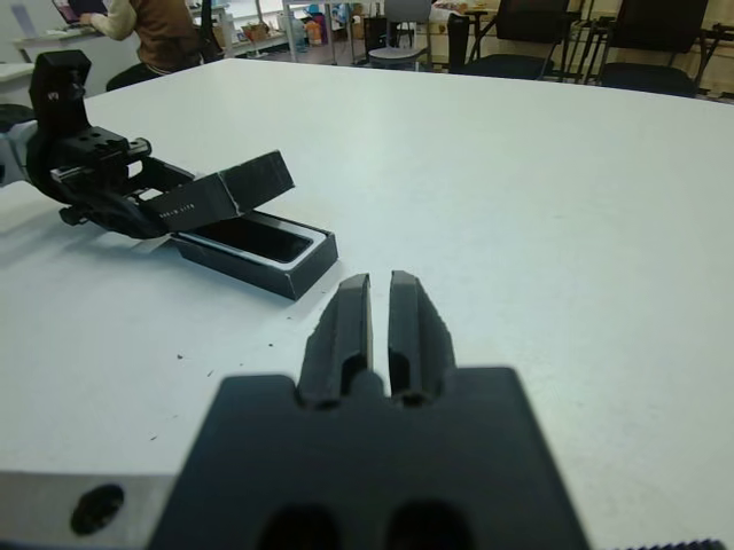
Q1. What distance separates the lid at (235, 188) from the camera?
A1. about 203 mm

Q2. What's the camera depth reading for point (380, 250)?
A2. about 228 mm

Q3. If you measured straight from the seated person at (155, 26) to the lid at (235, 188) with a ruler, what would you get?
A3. about 2105 mm

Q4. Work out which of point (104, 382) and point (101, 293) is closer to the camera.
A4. point (104, 382)

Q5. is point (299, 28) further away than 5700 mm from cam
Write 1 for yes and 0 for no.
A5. 0

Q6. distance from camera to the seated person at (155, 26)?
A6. about 1598 mm

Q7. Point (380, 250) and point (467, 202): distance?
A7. about 91 mm

